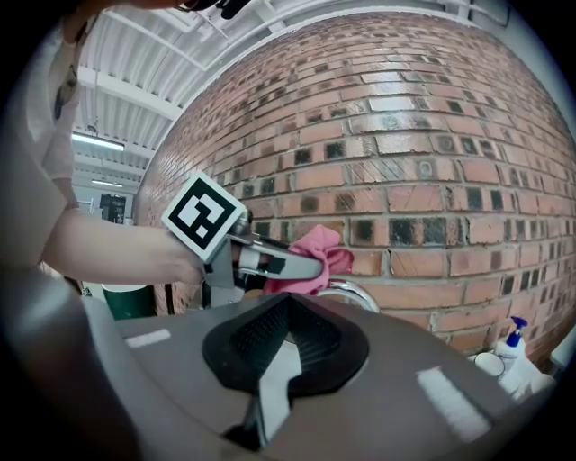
viewer distance to the curved faucet spout at 357,293 = 17 centimetres
distance the surface at 345,149 to the curved faucet spout at 357,293 = 28 centimetres
the cloth at 317,256 or the surface at 344,120 farther away = the surface at 344,120
distance from camera to the surface at 216,288 = 13 centimetres
